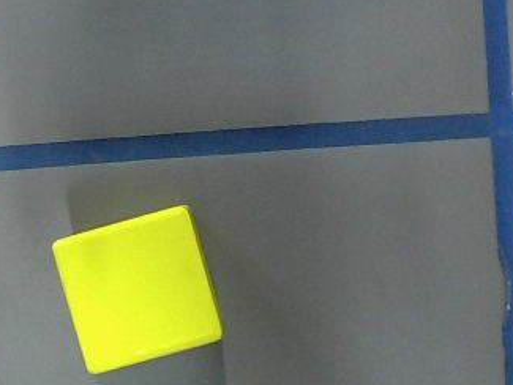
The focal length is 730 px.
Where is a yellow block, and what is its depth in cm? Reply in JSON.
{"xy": [138, 289], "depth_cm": 24.8}
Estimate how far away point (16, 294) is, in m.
0.301
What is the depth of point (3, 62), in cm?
29.9
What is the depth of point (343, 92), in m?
0.301
